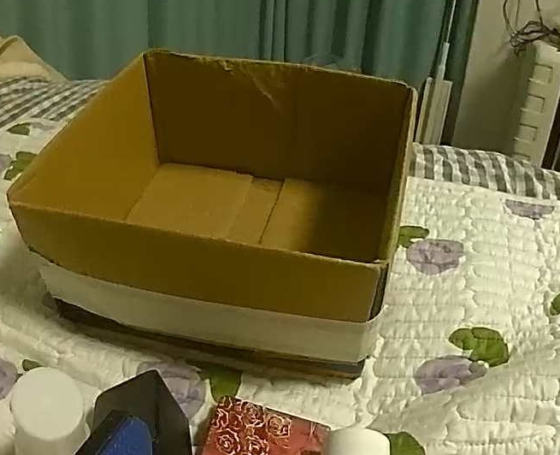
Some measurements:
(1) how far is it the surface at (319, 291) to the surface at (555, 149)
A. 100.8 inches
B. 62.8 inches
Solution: B
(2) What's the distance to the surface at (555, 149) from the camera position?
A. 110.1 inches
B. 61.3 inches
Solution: B
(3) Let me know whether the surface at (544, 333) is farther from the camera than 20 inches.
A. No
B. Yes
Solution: A
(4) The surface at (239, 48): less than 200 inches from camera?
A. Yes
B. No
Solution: A
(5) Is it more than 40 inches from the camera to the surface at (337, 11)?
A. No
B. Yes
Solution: B
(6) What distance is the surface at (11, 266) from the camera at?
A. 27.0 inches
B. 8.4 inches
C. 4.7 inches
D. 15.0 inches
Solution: D
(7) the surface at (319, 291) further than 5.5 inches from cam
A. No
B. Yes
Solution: B
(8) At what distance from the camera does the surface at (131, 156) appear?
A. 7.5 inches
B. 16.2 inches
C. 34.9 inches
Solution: B
